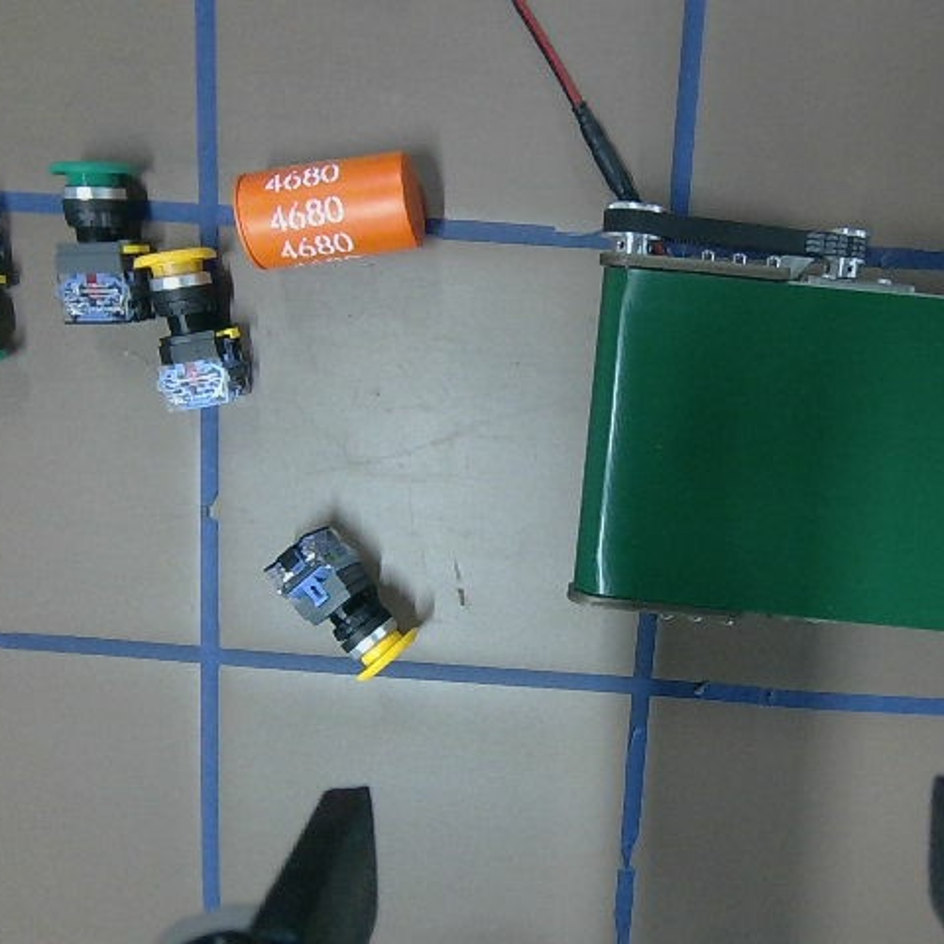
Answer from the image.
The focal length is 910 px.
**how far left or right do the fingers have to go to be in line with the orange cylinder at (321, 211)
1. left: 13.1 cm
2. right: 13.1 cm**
1.

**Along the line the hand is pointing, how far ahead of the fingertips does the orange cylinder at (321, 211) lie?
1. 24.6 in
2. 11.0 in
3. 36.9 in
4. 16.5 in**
2.

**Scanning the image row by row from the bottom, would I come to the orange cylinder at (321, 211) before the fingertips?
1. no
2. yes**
1.

